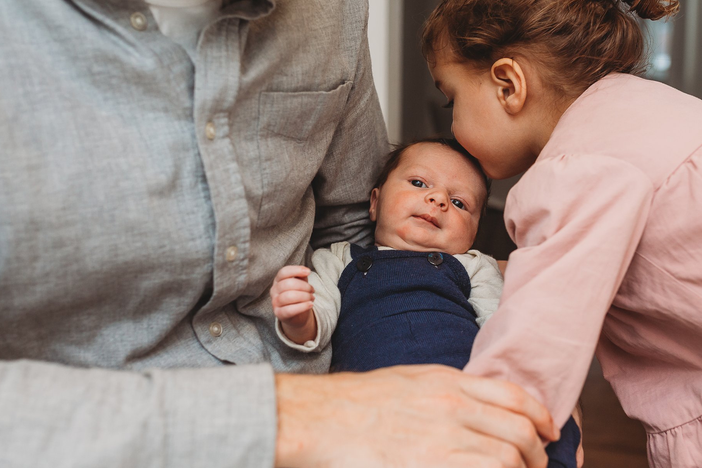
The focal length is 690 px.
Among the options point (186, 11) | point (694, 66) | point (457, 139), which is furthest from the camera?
point (694, 66)

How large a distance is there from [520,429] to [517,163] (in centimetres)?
69

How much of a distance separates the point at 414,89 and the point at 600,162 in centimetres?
237

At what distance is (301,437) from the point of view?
63 centimetres

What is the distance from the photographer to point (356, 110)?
116 cm

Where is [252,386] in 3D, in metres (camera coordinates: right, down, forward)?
(-0.09, 0.14, 0.65)

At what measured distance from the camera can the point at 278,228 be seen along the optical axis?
103 centimetres

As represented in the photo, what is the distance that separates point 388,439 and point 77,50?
1.74 ft

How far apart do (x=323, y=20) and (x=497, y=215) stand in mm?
2260

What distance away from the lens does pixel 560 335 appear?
2.65ft

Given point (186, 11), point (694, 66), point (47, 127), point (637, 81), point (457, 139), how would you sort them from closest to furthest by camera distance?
point (47, 127) → point (186, 11) → point (637, 81) → point (457, 139) → point (694, 66)

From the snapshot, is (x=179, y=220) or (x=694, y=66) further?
(x=694, y=66)

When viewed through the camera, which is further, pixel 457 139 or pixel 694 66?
pixel 694 66

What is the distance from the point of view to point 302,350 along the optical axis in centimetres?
102

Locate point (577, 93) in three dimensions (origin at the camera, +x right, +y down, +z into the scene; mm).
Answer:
(406, -251, 1212)

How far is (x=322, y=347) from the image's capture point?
1.08 m

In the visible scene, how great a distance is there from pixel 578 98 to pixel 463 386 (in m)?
0.59

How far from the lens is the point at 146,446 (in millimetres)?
602

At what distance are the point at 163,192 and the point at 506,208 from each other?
18.8 inches

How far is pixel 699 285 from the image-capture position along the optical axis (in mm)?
895

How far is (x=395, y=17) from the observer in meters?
2.06

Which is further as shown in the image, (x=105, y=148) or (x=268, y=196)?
(x=268, y=196)

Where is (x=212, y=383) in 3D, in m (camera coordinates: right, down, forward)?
(-0.13, 0.14, 0.65)
